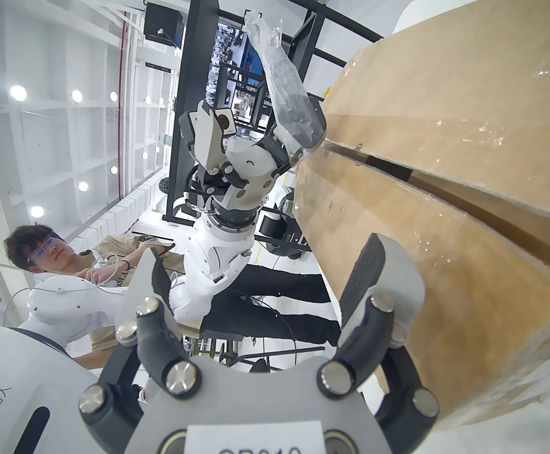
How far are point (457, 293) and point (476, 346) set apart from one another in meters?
0.021

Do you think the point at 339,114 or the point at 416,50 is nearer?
the point at 416,50

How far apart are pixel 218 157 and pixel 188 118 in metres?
0.110

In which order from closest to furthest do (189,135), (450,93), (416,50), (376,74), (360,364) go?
(360,364) < (450,93) < (416,50) < (376,74) < (189,135)

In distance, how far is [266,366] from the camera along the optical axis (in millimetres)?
1073

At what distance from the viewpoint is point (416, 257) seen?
0.383 feet

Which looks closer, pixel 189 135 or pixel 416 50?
pixel 416 50

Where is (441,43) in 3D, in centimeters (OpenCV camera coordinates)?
(12.2, -13.2, 12.2)

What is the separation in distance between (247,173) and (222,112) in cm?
11.7

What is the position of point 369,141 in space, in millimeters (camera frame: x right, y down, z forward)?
(88, -77, 169)

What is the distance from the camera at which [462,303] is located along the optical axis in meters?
0.083

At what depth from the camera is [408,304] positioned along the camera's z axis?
7.4 centimetres

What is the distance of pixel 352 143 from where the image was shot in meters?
0.191

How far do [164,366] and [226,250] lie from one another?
0.834ft

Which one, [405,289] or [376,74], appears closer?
[405,289]

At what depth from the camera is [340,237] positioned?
0.203m

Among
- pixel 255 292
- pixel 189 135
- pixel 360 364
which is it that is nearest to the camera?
pixel 360 364

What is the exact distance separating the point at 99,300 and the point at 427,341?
579 millimetres

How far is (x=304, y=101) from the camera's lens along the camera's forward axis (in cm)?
20.0

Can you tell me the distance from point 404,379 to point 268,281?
0.974 m

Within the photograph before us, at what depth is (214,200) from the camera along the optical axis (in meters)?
0.258

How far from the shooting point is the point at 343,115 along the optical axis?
22.8cm

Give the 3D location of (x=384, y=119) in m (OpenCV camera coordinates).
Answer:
(0.097, -0.092, 0.159)
